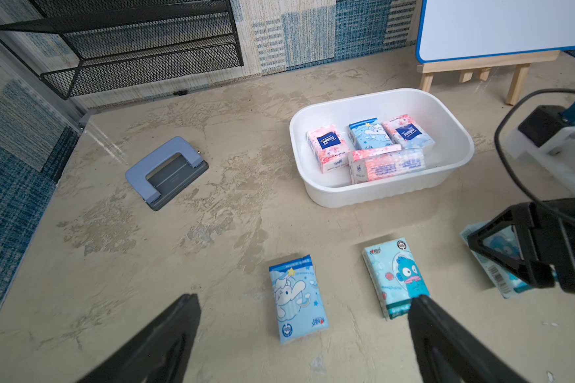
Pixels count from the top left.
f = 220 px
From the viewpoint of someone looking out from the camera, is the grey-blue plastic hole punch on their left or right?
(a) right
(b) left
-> (b)
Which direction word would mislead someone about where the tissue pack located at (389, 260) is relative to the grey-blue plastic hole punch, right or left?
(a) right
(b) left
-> (b)
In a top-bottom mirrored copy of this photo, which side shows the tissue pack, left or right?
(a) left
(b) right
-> (b)
